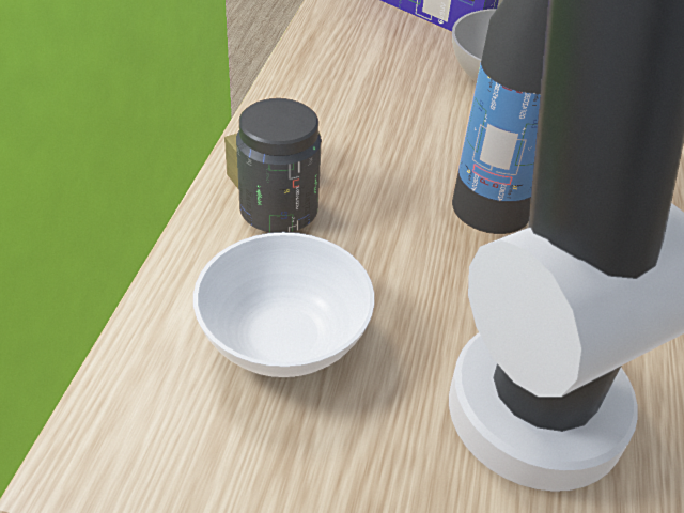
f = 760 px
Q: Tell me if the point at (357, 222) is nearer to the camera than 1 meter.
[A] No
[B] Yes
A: [B]
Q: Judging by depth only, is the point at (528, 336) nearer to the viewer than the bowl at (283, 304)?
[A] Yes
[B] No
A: [A]
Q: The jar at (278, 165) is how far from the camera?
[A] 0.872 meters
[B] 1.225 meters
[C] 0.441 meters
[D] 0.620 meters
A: [D]
